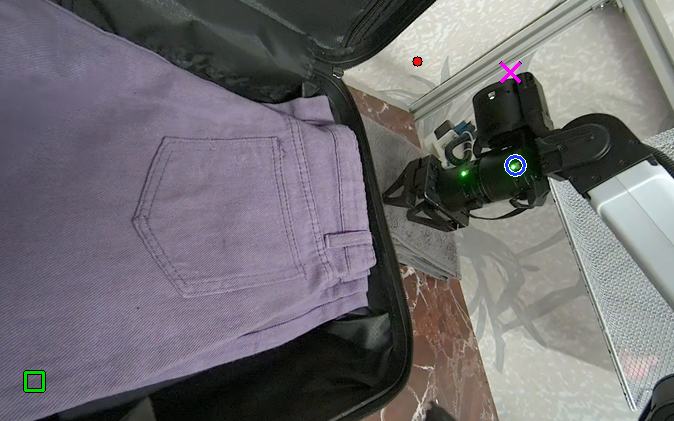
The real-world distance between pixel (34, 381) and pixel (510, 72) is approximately 0.854 meters.
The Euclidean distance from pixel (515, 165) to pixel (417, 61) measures 0.383 meters.
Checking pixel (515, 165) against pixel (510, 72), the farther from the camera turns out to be pixel (510, 72).
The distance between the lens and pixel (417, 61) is 0.712 meters.
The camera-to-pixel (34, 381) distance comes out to 0.136 meters.
